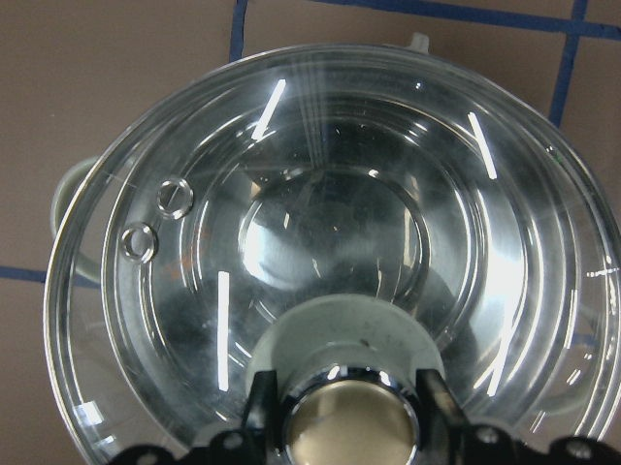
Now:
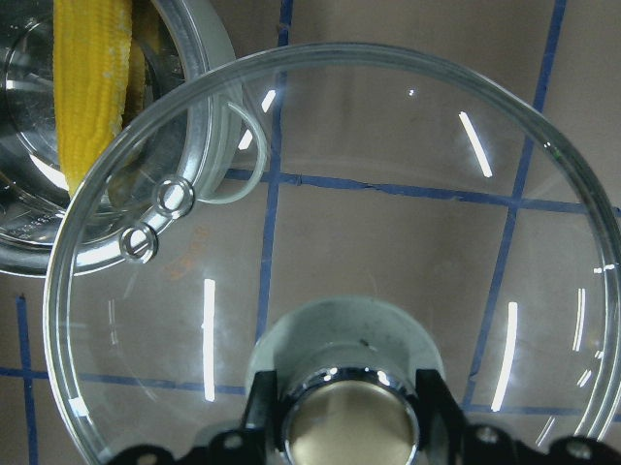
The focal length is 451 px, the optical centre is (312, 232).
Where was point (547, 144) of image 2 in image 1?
moved
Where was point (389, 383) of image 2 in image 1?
moved
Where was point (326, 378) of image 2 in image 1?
moved
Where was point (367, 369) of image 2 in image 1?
moved
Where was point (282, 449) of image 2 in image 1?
moved
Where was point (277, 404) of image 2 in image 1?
on the gripper
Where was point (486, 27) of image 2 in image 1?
out of view
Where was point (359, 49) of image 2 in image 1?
moved
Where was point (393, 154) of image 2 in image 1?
out of view
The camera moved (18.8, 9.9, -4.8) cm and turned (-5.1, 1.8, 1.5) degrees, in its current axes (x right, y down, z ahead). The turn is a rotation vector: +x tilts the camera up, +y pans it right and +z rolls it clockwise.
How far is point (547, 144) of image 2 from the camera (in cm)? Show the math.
In image 1: it moved, so can't triangulate
Depth: about 18.4 cm
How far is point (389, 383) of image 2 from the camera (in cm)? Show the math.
In image 1: it moved, so can't triangulate
Depth: about 13.2 cm
